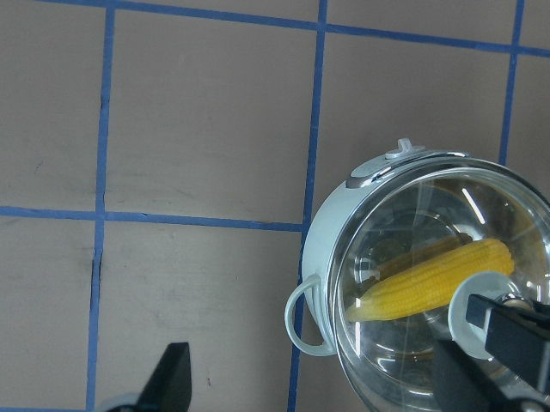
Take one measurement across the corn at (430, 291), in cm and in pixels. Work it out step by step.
Actual size ≈ 4.6 cm
Edge pixels: (418, 263), (437, 307)
Apparent size = √((437 − 418)² + (307 − 263)²) = 48 px
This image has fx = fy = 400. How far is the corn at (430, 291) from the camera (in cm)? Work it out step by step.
Depth = focal length × actual size ÷ apparent size = 400 × 4.6 ÷ 48 = 38.3 cm
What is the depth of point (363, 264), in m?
0.447
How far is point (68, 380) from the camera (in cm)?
46.1
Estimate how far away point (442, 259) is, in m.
0.411
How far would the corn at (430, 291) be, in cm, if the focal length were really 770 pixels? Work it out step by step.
Depth = focal length × actual size ÷ apparent size = 770 × 4.6 ÷ 48 = 73.8 cm
